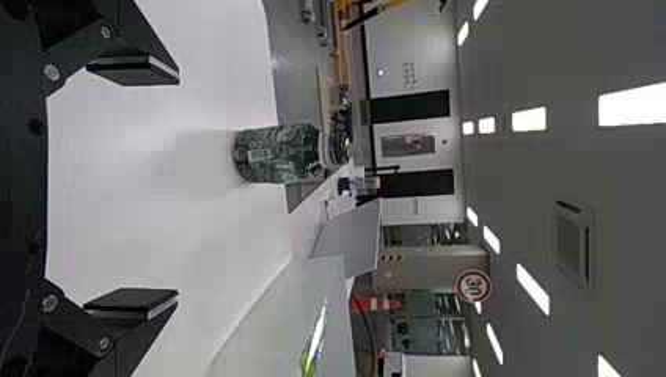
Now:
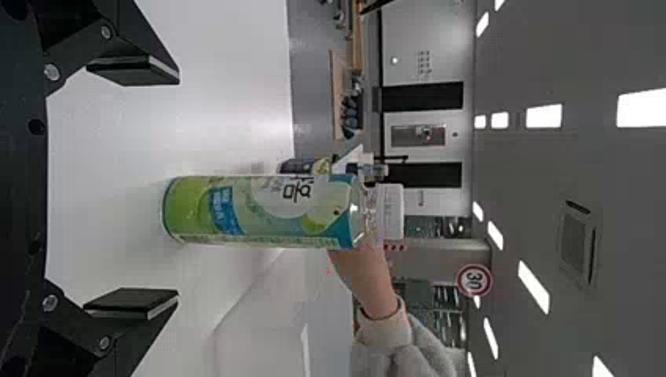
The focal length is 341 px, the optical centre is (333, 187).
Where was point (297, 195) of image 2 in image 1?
moved
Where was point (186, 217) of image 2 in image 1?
moved
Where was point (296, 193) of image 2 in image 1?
moved
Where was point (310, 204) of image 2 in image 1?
moved
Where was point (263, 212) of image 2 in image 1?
moved
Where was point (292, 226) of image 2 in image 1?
moved
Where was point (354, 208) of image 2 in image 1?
moved
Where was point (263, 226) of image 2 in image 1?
moved
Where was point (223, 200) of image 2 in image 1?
moved
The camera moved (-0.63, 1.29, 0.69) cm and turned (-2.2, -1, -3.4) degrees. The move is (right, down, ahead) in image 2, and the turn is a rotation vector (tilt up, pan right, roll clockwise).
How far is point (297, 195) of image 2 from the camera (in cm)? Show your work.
Same point in image 1: it moved, so can't triangulate
Depth by eye ≈ 24.9 cm
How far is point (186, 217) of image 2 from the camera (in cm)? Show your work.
Same point in image 1: it moved, so can't triangulate
Depth by eye ≈ 26.9 cm
